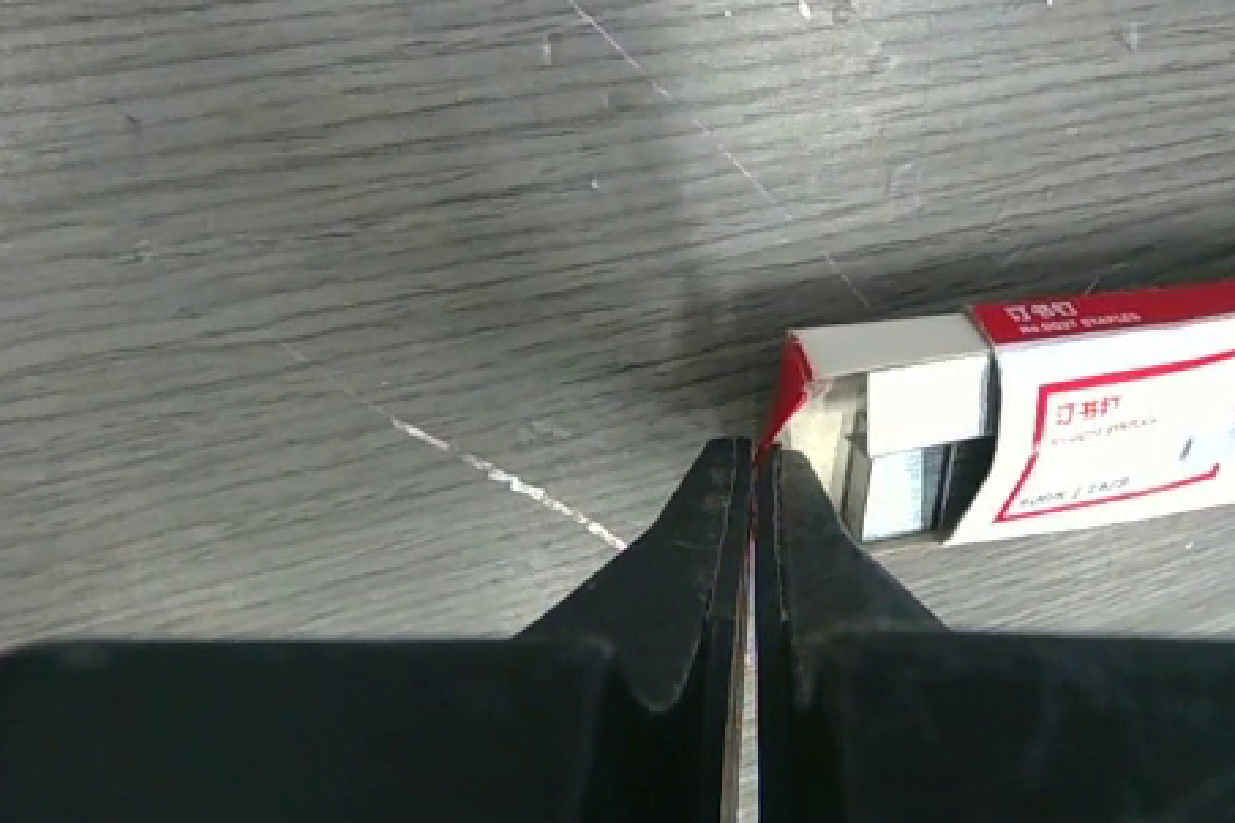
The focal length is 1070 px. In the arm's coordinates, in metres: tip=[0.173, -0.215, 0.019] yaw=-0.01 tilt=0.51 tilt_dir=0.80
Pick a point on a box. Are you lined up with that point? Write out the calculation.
Box: pixel (1045, 412)
Where the gripper would land: (720, 427)
Offset right in the image ≈ 0.041 m
Offset up in the image ≈ 0.006 m
Image right, in the arm's axes = (cos(yaw), sin(yaw)) = (cos(-0.01), sin(-0.01)) = (1.000, -0.010)
Image up, in the arm's axes = (-sin(yaw), cos(yaw)) = (0.010, 1.000)
Move = offset right × image right + offset up × image up = 0.041 × (1.000, -0.010) + 0.006 × (0.010, 1.000) = (0.041, 0.006) m
Goal = tip + move = (0.173, -0.215) + (0.041, 0.006) = (0.214, -0.209) m
Distance to move = √(0.041² + 0.006²) = 0.041 m
Lined up (within 0.02 m)? 0.041 ≥ 0.02, so no
